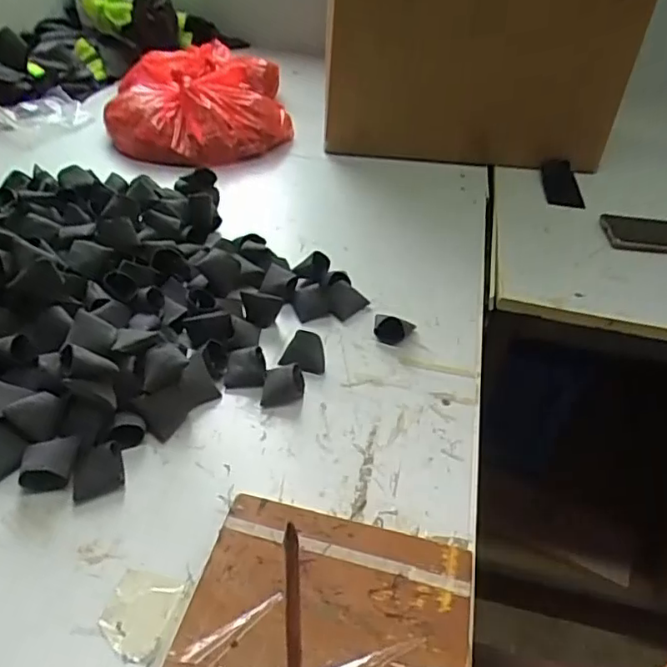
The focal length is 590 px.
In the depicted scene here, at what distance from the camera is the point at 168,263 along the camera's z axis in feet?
2.079

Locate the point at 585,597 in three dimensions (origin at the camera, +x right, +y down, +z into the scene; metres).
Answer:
(0.473, 0.495, 1.104)

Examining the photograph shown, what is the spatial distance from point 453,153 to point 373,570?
1035mm

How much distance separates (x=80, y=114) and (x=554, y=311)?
80.1 centimetres

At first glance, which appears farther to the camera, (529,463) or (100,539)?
(529,463)

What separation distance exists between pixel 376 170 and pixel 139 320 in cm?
51.1

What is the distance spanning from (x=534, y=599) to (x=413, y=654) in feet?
2.942

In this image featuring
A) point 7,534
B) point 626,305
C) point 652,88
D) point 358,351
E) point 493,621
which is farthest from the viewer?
point 493,621

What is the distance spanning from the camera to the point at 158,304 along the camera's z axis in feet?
1.954

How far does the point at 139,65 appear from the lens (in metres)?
0.999

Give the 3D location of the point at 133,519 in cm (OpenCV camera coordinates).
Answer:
(-14.8, 13.8, 43.7)

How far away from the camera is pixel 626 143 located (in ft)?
3.500

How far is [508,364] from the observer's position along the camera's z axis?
90.2 cm

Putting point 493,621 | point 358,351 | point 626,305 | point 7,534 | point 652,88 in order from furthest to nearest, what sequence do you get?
point 493,621, point 652,88, point 626,305, point 358,351, point 7,534

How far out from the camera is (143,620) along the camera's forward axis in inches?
14.97

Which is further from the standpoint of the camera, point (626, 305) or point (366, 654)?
point (626, 305)

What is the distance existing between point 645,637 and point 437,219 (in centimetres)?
89.8

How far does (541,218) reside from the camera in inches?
32.70

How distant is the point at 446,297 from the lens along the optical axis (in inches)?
42.40

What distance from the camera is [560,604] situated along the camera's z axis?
1.127m

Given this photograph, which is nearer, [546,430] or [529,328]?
[529,328]

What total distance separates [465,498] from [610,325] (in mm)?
327

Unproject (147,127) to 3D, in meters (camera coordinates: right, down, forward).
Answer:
(-0.278, -0.308, 0.877)
